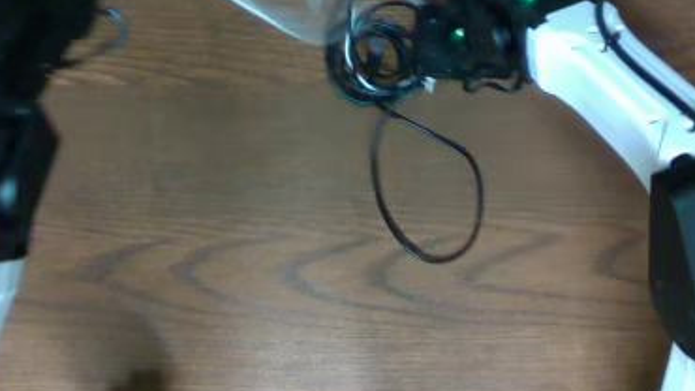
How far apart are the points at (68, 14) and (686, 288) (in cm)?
37.6
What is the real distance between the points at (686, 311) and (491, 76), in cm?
36.8
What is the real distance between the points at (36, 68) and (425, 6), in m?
0.462
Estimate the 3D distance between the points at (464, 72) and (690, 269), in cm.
37.4
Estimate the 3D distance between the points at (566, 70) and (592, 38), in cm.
2.8
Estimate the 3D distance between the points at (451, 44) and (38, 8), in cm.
45.1
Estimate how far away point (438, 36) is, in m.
0.815
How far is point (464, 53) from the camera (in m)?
0.782
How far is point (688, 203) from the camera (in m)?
0.467
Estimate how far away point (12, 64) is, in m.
0.418
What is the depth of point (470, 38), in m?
0.760
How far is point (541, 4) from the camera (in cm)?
63.9
